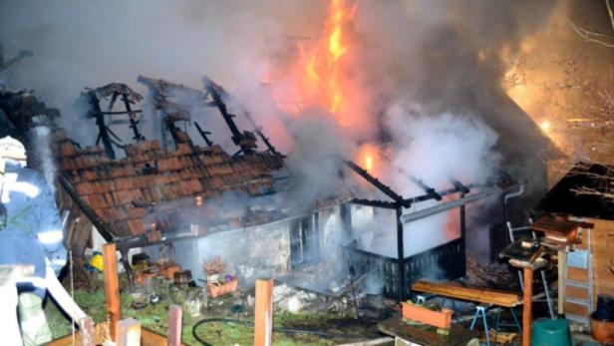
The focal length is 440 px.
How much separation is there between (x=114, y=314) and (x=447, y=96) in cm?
1957

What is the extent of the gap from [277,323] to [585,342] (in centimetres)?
693

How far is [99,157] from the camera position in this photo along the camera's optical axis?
10.3m

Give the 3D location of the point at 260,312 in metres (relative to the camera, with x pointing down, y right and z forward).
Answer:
(1.38, -0.46, 4.34)

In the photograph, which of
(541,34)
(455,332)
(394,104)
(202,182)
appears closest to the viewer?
(455,332)

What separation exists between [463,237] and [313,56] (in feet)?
38.6

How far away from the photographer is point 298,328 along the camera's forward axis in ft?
27.9

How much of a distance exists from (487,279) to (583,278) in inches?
161

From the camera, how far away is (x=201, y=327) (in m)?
7.80

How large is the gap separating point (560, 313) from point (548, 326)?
2.68m

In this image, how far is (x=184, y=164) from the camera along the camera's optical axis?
11039mm

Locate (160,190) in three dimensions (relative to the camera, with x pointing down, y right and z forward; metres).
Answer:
(0.42, -3.39, 10.20)

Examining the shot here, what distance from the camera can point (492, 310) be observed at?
11117 mm

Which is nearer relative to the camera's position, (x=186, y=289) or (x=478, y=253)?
(x=186, y=289)

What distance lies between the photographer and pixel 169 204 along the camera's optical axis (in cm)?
1016

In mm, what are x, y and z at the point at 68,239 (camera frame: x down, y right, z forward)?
(1507, -5386, 9922)

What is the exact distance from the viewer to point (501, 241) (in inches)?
633

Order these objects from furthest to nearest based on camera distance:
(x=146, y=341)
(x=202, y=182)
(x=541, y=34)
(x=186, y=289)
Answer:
(x=541, y=34)
(x=202, y=182)
(x=186, y=289)
(x=146, y=341)

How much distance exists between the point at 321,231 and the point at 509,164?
355 inches

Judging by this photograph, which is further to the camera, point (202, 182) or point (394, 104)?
point (394, 104)

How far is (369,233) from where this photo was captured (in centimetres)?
1390

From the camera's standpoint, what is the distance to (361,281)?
12516 millimetres

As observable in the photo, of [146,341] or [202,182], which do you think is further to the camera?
[202,182]
